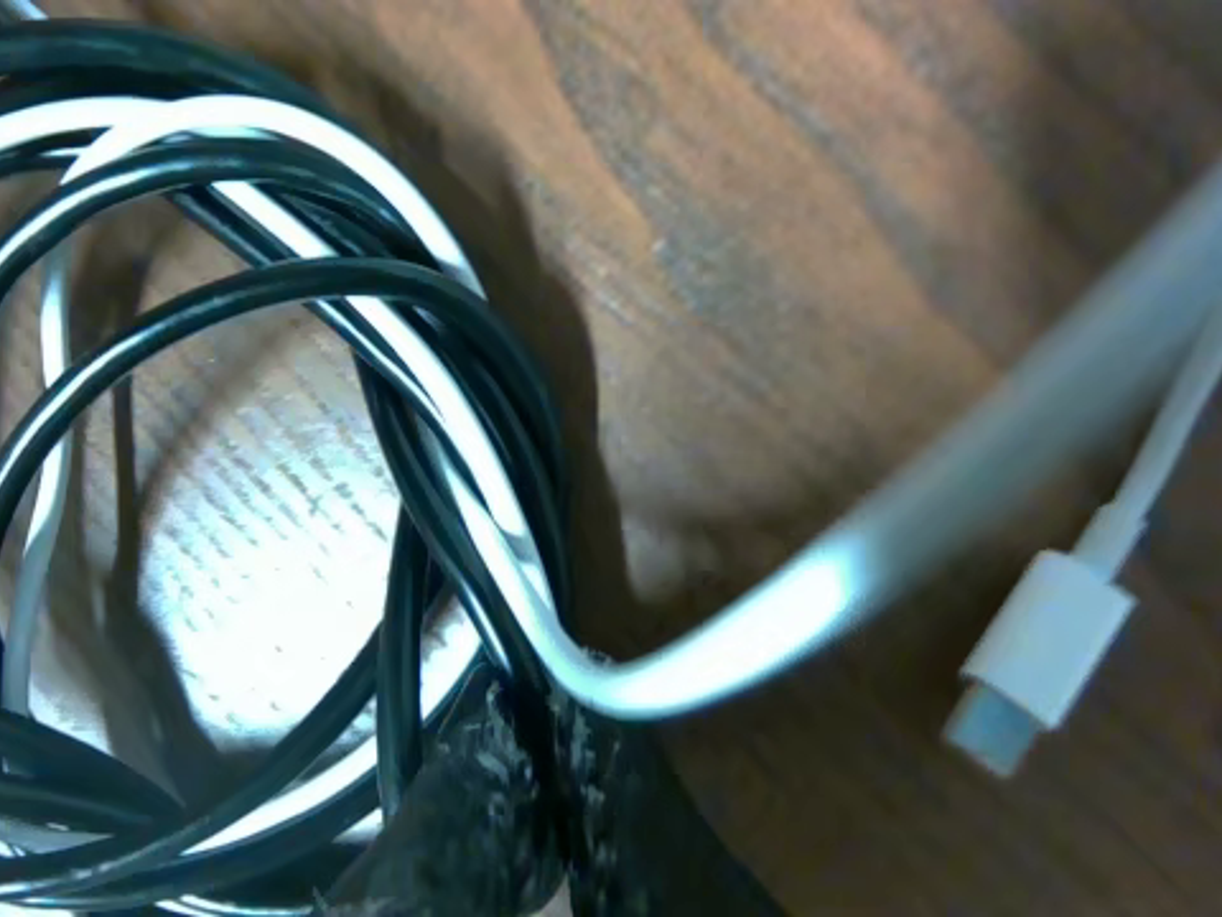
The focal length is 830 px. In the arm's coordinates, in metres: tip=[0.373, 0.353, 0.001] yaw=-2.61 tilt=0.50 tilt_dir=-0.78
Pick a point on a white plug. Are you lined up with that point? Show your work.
White plug: at (1037, 650)
Going straight down, the gripper lands at: (540, 738)
Error right in the picture ~ 0.053 m
Error up in the picture ~ 0.014 m
Picture right, in the arm's axes = (cos(yaw), sin(yaw)) = (cos(-2.61), sin(-2.61)) = (-0.862, -0.507)
Picture up, in the arm's axes = (-sin(yaw), cos(yaw)) = (0.507, -0.862)
Move = error right * picture right + error up * picture up = 0.053 * (-0.862, -0.507) + 0.014 * (0.507, -0.862) = (-0.039, -0.039) m
Goal = tip + move = (0.373, 0.353) + (-0.039, -0.039) = (0.334, 0.314) m
Length of the move = sqrt((-0.039)**2 + (-0.039)**2) = 0.055 m
Lined up (within 0.02 m)? 0.055 >= 0.02, so no
